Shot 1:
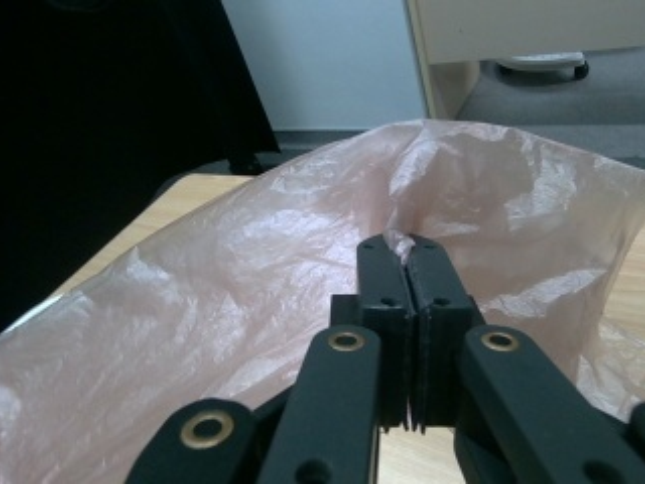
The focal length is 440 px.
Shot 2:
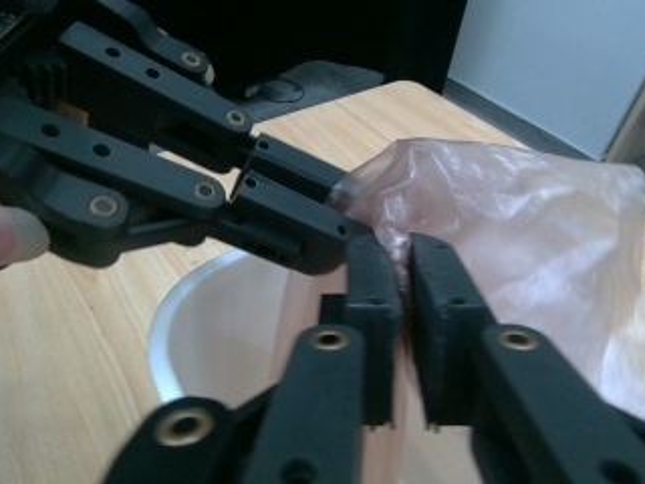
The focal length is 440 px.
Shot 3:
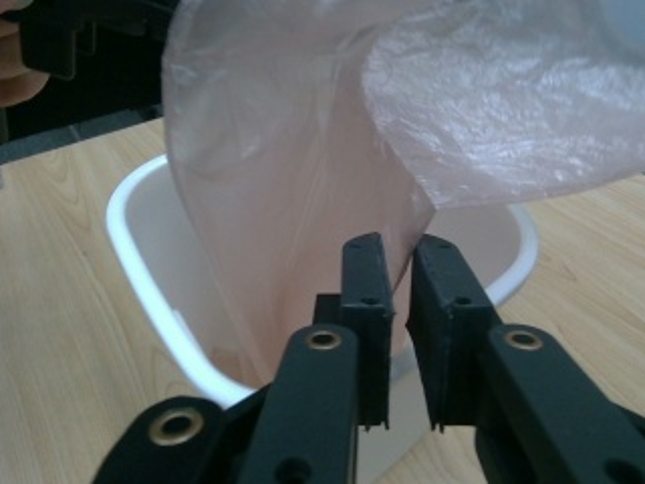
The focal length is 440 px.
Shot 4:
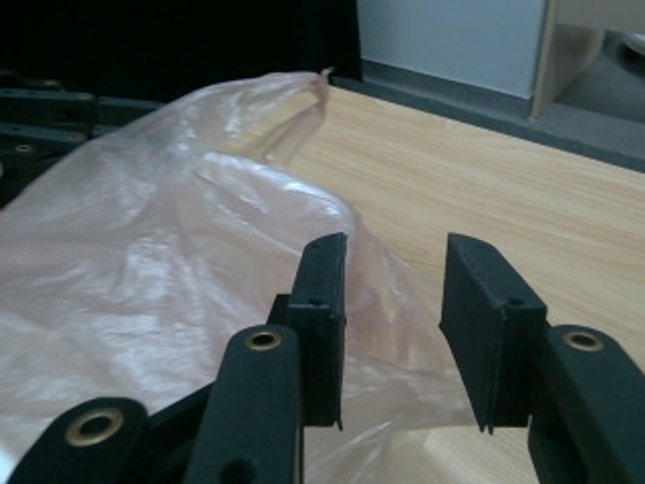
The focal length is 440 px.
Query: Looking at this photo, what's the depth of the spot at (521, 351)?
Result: The scene depth at the spot at (521, 351) is 0.07 metres.
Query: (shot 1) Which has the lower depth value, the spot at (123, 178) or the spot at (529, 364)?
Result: The nearer to the camera, of the spot at (123, 178) and the spot at (529, 364), is the spot at (529, 364).
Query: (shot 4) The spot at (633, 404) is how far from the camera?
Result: The camera's distance to the spot at (633, 404) comes out to 0.05 metres.
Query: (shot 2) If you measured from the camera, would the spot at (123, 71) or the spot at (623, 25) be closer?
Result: In the comparison between the spot at (123, 71) and the spot at (623, 25), the closer to the camera is the spot at (123, 71).
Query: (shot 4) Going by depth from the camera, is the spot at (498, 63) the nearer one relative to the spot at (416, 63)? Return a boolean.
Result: True
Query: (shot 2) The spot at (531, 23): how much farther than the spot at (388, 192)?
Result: Depth-wise, the spot at (531, 23) exceeds the spot at (388, 192) by 1.29 metres.
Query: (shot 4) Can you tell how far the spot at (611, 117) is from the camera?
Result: The distance from the camera to the spot at (611, 117) is 1.38 metres.
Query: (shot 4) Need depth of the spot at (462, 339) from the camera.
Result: From where the picture was taken, the spot at (462, 339) is about 0.09 metres away.
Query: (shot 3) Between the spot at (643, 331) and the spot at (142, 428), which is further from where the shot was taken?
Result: Of the spot at (142, 428) and the spot at (643, 331), the camera is farther from the spot at (643, 331).
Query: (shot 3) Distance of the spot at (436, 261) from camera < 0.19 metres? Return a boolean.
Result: True
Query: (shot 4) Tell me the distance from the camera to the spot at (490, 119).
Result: The camera sees the spot at (490, 119) at a depth of 1.49 metres.
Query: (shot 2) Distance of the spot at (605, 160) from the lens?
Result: The camera sees the spot at (605, 160) at a depth of 1.40 metres.
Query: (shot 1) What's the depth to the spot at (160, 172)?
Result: Measured from the camera, the spot at (160, 172) is 1.76 metres away.
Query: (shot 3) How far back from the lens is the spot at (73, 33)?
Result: The distance from the camera to the spot at (73, 33) is 0.17 metres.
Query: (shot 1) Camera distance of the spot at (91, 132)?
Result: The spot at (91, 132) is at a depth of 1.51 metres.
